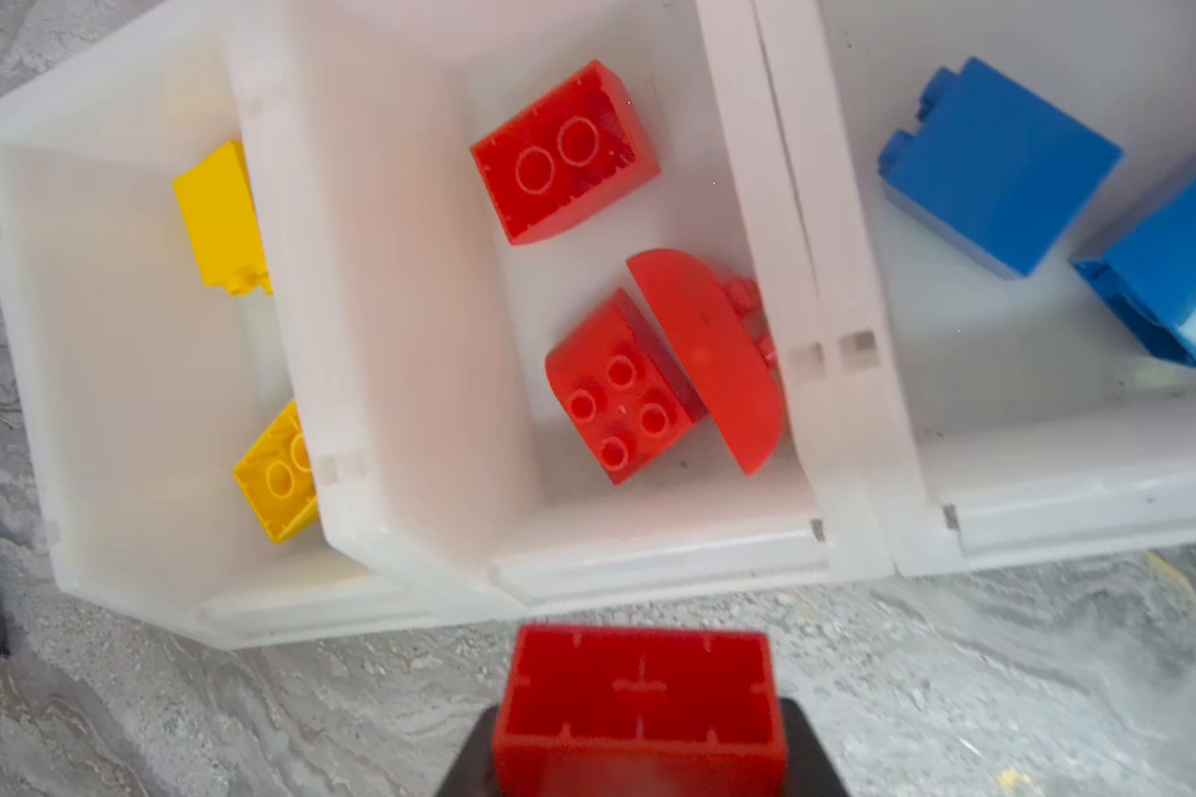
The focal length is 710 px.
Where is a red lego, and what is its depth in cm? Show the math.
Pixel: (637, 729)
Edges: (497, 778), (783, 788)
Size in pixels = sqrt((783 - 497)^2 + (788 - 778)^2) = 286 px
Actual size: about 3.1 cm
Depth = focal length * actual size / size in pixels = 710 * 3.1 / 286 = 7.7 cm
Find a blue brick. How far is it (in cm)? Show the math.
Pixel: (1000, 171)
Edges: (919, 119), (1071, 220)
Size in pixels = sqrt((1071 - 919)^2 + (220 - 119)^2) = 182 px
Actual size: about 3.9 cm
Depth = focal length * actual size / size in pixels = 710 * 3.9 / 182 = 15.2 cm
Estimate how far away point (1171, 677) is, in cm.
18.4
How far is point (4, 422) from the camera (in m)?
0.35
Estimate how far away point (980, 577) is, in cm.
19.9
